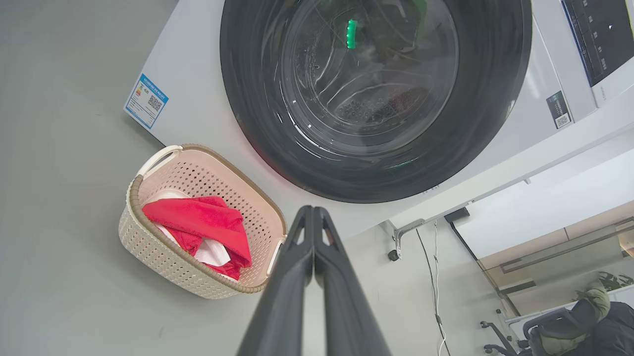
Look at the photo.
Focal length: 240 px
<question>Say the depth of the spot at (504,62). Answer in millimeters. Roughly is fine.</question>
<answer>Roughly 326 mm from the viewpoint.</answer>
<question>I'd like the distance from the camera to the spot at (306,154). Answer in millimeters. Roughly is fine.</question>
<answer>It's 456 mm away.</answer>
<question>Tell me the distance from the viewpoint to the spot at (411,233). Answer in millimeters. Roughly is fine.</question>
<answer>1636 mm, roughly.</answer>
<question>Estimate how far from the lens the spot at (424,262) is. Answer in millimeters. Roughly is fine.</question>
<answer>Depth: 1537 mm.</answer>
